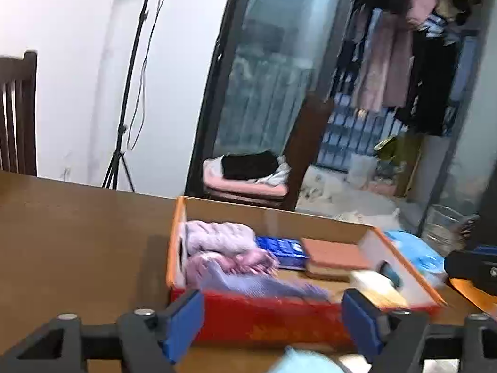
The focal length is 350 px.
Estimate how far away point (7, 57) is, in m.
0.666
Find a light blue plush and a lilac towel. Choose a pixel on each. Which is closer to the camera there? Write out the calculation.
Light blue plush: pixel (299, 372), depth ~ 29.2 cm
Lilac towel: pixel (257, 286), depth ~ 35.6 cm
Compare the depths: 29.2 < 35.6
Closer: light blue plush
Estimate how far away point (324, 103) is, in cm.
159.9
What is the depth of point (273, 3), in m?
1.773
